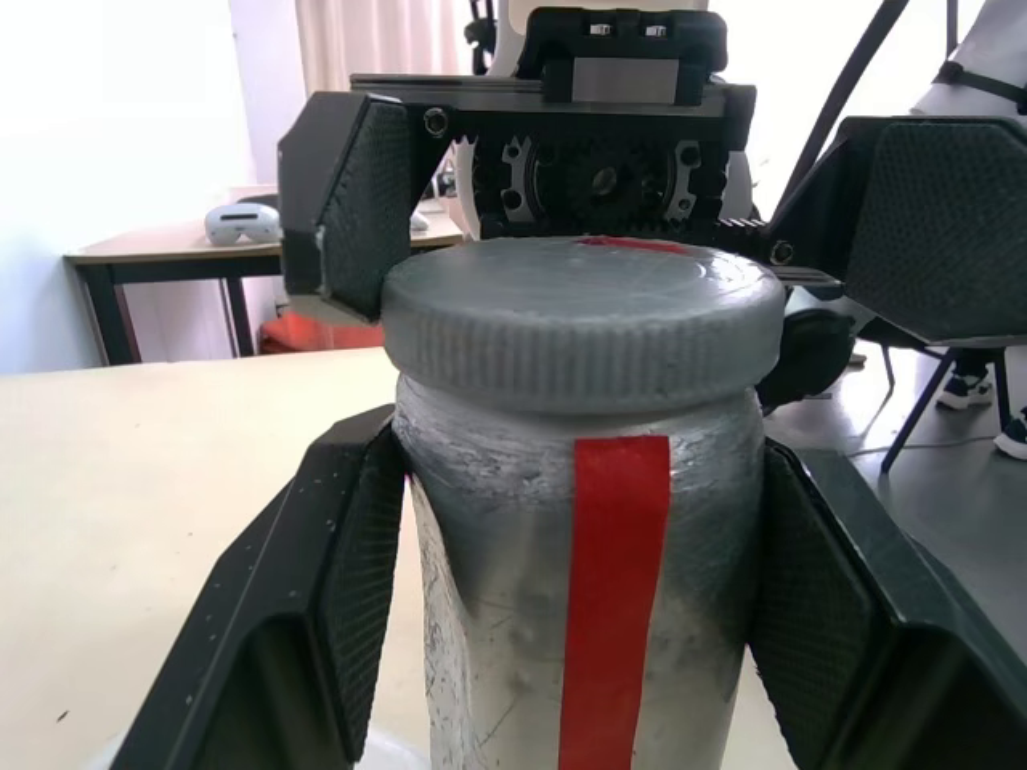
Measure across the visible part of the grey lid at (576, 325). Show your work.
Real size ≈ 4.7 cm
Opposite edges: (384, 325), (780, 325)
Size in the image = 780 - 384 = 396 px
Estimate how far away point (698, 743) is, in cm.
8.5
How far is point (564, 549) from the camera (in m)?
0.069
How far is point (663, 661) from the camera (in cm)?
7.6
